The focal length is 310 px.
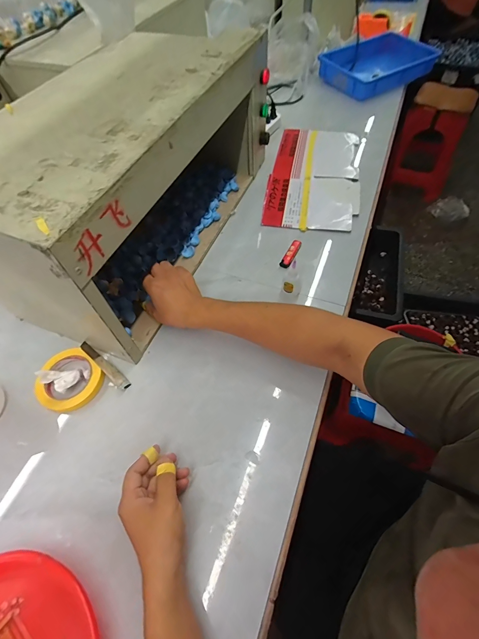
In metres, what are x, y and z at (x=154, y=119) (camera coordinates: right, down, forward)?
(-0.121, -0.284, 0.442)

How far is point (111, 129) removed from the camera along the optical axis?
0.439 m

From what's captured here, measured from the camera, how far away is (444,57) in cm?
162.1

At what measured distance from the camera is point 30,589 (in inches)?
14.89

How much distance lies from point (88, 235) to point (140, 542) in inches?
14.15

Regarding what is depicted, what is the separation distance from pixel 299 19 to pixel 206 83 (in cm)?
78.1

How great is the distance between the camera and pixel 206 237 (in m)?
0.687

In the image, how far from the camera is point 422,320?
1293 millimetres

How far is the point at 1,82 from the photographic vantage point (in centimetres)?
63.6

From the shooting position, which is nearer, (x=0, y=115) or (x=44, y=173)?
(x=44, y=173)

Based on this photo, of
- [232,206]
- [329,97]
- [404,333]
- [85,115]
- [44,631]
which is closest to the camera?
[44,631]

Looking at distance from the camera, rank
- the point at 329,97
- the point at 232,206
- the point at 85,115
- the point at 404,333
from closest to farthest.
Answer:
the point at 85,115, the point at 232,206, the point at 404,333, the point at 329,97

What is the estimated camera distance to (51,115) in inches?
18.74

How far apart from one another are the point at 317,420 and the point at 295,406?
0.129 ft

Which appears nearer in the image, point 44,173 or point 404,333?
point 44,173

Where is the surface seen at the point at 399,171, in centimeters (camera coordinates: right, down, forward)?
(83.0, -76.8, 160.8)

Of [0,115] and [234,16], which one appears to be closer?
[0,115]

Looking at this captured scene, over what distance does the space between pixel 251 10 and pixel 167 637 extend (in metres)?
1.578

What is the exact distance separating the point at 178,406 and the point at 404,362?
0.343 m

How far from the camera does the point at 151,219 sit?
0.710 m

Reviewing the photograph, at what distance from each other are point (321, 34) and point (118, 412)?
143.3cm

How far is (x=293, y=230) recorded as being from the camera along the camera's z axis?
27.52 inches

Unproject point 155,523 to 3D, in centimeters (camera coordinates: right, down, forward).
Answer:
(-9.9, 23.8, 36.2)
